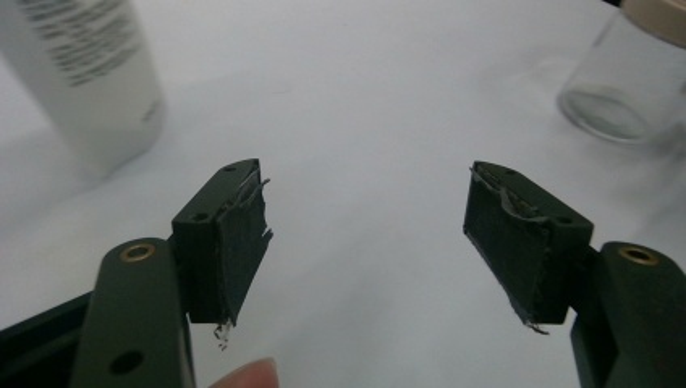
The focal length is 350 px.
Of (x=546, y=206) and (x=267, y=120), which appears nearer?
(x=546, y=206)

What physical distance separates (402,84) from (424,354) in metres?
0.21

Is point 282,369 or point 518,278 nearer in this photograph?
point 518,278

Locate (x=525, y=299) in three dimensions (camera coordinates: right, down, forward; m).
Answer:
(0.042, 0.024, 0.080)

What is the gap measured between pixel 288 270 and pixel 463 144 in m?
0.15

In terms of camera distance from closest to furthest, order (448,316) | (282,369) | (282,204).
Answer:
(282,369), (448,316), (282,204)

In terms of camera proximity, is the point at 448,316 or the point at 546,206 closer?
the point at 546,206

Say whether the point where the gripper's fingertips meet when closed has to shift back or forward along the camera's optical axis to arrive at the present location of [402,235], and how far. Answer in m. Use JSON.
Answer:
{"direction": "forward", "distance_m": 0.083}

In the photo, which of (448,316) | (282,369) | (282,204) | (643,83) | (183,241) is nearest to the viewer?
(183,241)

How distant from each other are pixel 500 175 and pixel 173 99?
8.94 inches

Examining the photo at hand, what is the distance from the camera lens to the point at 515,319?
0.560 feet

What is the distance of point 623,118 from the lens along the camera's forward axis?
252 mm

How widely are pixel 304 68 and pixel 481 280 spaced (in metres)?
0.21

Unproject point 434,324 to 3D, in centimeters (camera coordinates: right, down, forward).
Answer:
(4.3, 6.1, 16.5)

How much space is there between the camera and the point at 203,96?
0.25 m

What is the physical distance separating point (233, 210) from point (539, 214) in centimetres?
6.9

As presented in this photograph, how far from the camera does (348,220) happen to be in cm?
19.6

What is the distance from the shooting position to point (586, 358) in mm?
64

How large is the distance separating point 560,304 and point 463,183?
155mm

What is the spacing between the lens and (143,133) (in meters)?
0.20

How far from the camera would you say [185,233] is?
0.241ft

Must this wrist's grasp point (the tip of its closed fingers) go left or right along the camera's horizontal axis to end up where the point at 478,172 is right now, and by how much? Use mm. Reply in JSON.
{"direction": "right", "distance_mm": 29}

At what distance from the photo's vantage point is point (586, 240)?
0.07 metres

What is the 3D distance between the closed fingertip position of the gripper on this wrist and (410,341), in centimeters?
8.3

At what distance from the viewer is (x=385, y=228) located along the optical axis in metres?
0.20

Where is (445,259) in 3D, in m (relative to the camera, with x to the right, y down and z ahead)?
(0.055, 0.035, 0.187)

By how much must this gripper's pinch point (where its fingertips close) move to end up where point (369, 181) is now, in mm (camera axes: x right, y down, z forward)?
(7, -10, 105)
